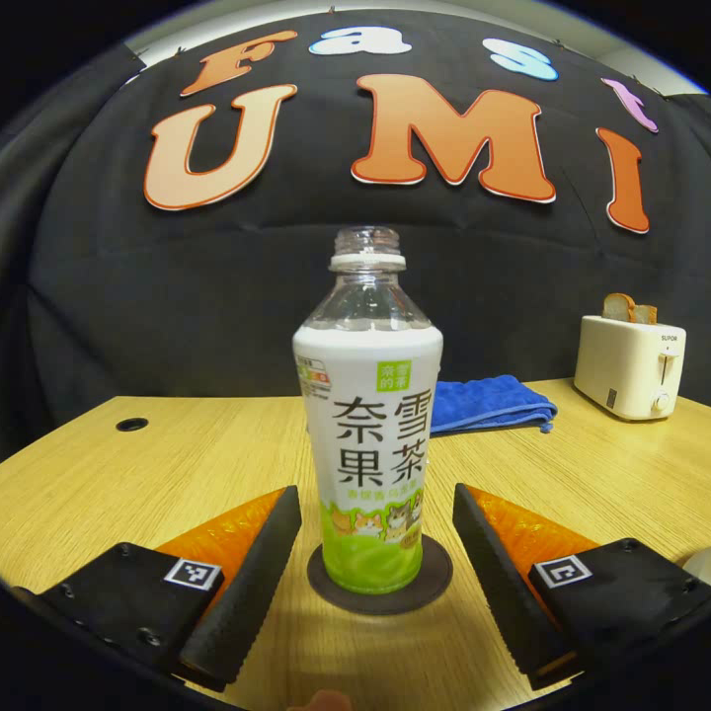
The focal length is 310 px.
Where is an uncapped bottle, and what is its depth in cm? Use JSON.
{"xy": [367, 434], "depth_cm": 12.3}
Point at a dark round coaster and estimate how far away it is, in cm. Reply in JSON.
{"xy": [434, 589], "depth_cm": 14.8}
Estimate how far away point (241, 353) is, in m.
0.48
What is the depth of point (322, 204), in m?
0.44
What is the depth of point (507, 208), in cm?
48.5
